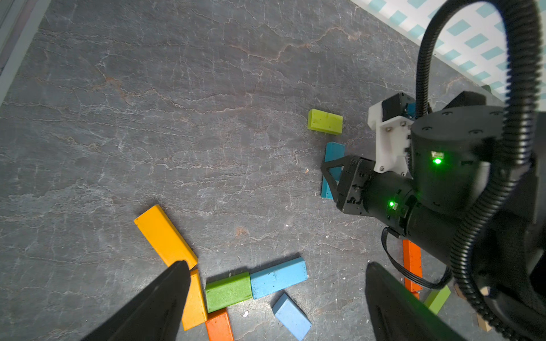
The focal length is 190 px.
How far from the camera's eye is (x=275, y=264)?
0.974 ft

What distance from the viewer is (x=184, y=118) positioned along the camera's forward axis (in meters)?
0.271

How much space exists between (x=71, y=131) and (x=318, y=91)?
354 millimetres

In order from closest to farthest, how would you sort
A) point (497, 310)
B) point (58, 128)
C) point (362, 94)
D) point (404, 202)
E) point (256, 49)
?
point (497, 310)
point (404, 202)
point (58, 128)
point (256, 49)
point (362, 94)

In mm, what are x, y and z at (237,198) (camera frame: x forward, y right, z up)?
(286, -57, -46)

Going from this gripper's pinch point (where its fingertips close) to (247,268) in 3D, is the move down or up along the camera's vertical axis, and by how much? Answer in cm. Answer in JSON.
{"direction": "down", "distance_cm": 9.4}

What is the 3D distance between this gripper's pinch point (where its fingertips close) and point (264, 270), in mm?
214

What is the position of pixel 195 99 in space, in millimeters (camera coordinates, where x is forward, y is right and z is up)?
(277, -116, 90)

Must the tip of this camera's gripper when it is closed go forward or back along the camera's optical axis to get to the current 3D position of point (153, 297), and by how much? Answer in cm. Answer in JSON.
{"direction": "back", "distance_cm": 2.3}

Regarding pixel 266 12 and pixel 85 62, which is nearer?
pixel 85 62

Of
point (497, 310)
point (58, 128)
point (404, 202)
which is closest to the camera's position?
point (497, 310)

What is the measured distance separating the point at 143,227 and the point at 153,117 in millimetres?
135

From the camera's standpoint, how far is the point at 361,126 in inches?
14.28

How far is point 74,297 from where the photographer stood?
22.3 cm

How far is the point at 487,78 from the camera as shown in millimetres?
515

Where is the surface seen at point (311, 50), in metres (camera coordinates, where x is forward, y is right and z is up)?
(0.341, 0.065, 0.192)

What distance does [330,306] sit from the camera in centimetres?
31.8

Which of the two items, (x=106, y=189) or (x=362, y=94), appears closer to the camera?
(x=106, y=189)

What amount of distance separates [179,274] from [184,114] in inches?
9.08

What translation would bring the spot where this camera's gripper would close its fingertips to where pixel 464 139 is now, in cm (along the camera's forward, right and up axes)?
(2.7, 12.2, 6.6)

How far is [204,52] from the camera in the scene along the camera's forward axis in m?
0.286

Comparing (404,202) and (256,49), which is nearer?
(404,202)

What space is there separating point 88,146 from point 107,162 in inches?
1.10

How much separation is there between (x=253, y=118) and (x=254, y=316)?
0.282m

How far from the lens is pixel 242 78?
0.300 m

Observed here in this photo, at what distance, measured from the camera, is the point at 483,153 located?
0.119m

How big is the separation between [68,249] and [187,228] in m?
0.130
